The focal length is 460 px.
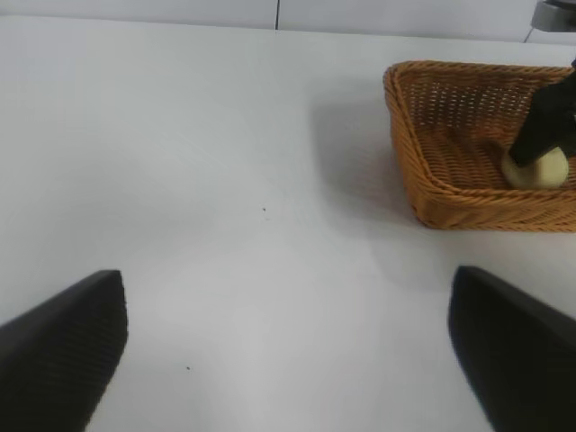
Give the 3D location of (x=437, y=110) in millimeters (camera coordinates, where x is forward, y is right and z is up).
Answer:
(529, 164, 106)

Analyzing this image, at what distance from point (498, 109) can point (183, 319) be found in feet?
1.34

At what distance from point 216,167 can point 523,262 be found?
1.051 ft

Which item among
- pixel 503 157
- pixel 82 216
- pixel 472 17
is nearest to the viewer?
pixel 82 216

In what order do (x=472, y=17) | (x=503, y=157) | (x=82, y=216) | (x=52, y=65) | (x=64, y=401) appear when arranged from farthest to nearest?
(x=472, y=17) > (x=52, y=65) > (x=503, y=157) > (x=82, y=216) > (x=64, y=401)

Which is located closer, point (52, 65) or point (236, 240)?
point (236, 240)

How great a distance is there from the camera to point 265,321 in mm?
388

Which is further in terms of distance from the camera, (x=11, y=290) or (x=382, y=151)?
(x=382, y=151)

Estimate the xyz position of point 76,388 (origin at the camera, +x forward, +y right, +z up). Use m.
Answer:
(0.099, -0.046, -0.039)

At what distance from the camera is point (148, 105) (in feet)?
1.79

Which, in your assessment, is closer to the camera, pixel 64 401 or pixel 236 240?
pixel 64 401

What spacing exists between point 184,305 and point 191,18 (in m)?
0.44

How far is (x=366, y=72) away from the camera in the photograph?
627 millimetres

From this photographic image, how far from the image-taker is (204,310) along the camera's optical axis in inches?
15.32

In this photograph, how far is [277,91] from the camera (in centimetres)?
58.4

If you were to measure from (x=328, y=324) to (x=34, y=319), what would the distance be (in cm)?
32.2

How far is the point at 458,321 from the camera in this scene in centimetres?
11.9

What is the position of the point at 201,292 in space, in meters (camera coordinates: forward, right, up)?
(0.400, -0.079, -0.076)

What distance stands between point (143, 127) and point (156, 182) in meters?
0.09

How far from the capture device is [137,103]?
0.55 meters

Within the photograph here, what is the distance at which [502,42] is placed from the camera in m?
0.71

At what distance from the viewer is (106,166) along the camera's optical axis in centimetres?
48.0

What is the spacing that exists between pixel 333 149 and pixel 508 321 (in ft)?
1.44
